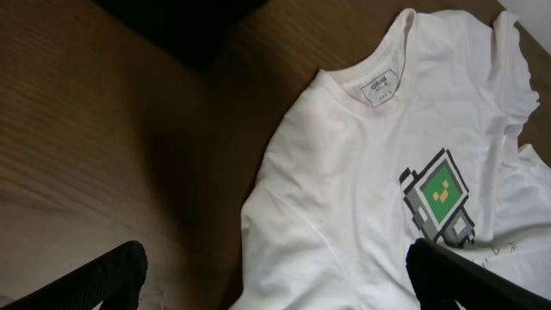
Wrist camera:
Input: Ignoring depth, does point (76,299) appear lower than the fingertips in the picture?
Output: Yes.
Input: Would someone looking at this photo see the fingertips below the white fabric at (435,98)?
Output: Yes.
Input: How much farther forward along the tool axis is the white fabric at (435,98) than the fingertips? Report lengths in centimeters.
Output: Something like 30.4 centimeters.
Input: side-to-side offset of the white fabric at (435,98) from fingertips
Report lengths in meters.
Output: About 0.214 meters to the right, I think.
